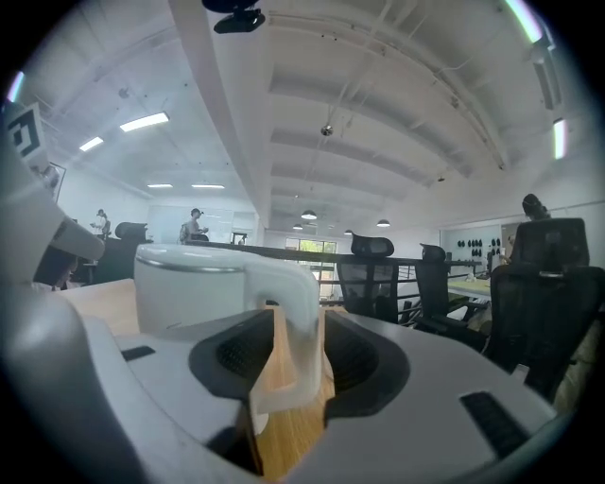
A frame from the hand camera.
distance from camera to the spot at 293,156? around 3.76 m
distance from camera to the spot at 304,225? around 6.93 m
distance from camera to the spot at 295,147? around 3.40 m
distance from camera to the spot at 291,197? around 6.08 m
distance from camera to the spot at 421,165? around 3.22 m
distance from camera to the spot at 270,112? around 2.33 m
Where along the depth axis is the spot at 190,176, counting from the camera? around 4.44 m
